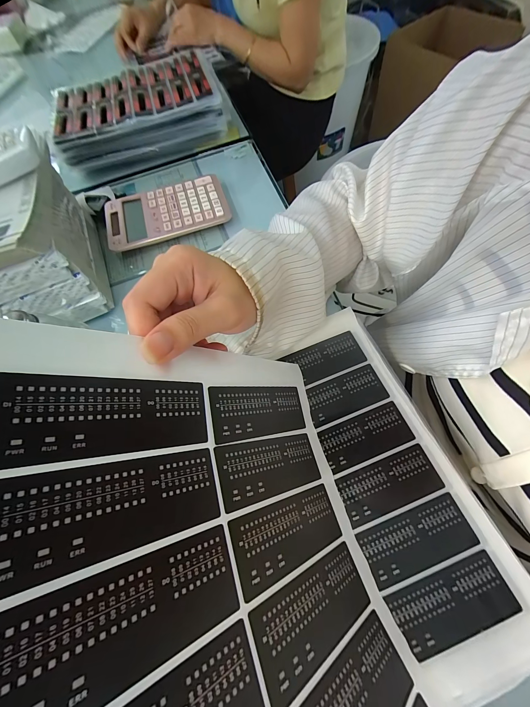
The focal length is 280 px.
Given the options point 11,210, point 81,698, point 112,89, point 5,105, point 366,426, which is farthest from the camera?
point 5,105

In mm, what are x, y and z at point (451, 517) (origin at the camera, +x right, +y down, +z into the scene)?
(140, 123, 207)

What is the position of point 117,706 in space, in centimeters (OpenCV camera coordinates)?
(-4.8, 11.5, 9.0)

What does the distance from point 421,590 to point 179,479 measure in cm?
18.9

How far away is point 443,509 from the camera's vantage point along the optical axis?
21.0 centimetres

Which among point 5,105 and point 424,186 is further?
point 5,105

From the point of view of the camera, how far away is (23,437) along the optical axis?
10.6cm

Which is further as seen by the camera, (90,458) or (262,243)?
(262,243)

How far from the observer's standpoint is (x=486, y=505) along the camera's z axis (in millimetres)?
294

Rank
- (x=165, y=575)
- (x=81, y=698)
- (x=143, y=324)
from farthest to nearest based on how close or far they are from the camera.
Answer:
1. (x=143, y=324)
2. (x=165, y=575)
3. (x=81, y=698)

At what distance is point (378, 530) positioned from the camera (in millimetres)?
208

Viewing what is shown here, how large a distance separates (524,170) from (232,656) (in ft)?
0.948

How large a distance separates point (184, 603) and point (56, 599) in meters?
0.048

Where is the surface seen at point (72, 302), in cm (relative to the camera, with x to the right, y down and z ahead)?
(-22.8, -6.1, 32.8)

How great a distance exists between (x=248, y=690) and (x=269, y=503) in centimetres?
7.4

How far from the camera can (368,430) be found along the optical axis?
0.782 feet

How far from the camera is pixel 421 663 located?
6.83 inches

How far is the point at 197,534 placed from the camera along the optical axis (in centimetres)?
13.4

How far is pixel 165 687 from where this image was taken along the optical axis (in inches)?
3.92

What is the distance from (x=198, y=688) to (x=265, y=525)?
6.8 centimetres

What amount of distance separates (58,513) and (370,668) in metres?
0.181

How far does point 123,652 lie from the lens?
0.097m

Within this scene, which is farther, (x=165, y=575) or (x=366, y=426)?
(x=366, y=426)
